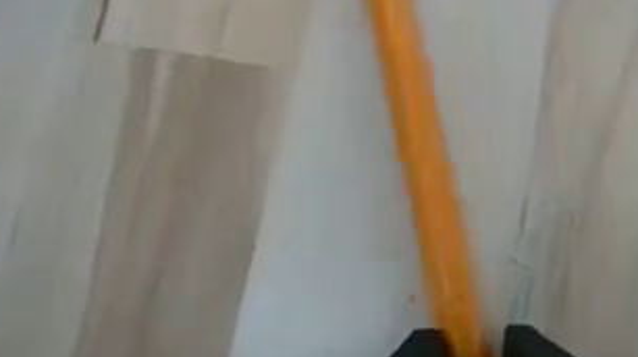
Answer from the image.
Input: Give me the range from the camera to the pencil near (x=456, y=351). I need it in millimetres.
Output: The pencil near (x=456, y=351) has a depth from the camera of 86 mm.
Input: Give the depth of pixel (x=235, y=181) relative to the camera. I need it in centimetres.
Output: The camera sees pixel (x=235, y=181) at a depth of 10.0 cm.
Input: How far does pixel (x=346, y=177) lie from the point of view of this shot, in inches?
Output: The z-distance from the camera to pixel (x=346, y=177) is 3.8 in.
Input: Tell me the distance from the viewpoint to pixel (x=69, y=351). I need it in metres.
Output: The estimated depth of pixel (x=69, y=351) from the camera is 0.099 m.
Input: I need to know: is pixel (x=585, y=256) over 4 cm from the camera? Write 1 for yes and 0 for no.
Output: 1
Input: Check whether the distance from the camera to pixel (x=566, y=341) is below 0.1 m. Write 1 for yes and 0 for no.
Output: 1
